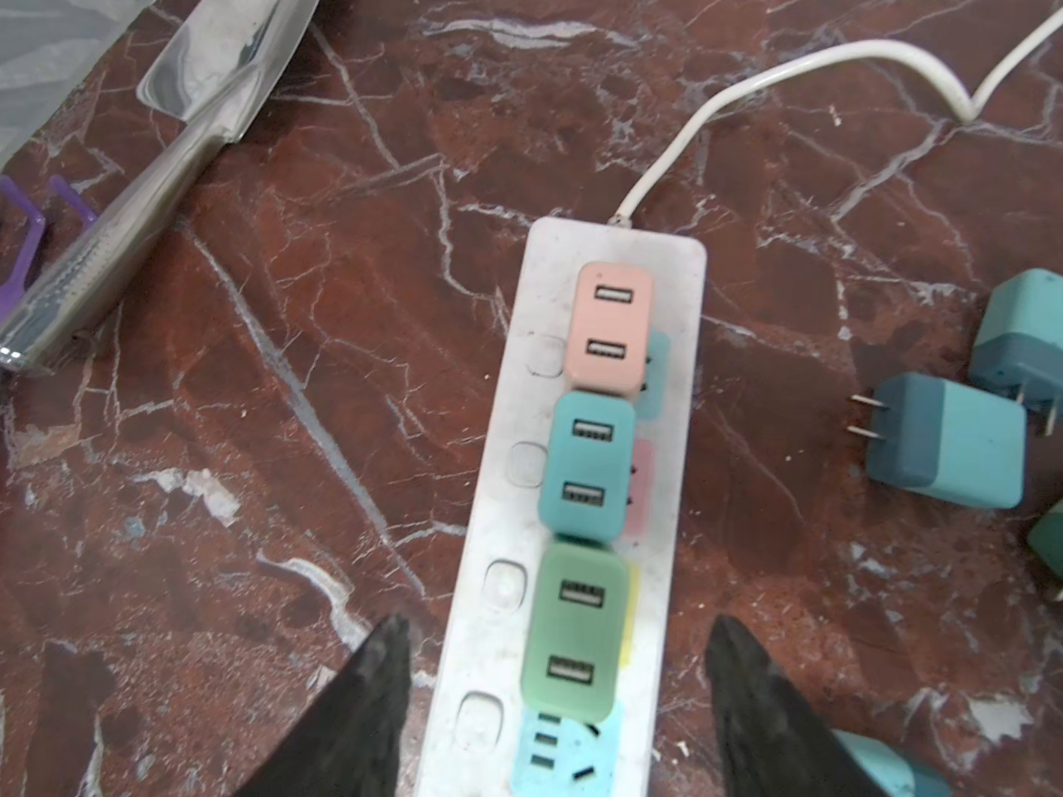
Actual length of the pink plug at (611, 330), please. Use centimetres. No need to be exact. 4 centimetres
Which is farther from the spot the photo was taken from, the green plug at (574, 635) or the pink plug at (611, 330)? the pink plug
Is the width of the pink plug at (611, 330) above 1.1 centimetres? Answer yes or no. yes
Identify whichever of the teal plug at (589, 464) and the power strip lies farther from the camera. the power strip
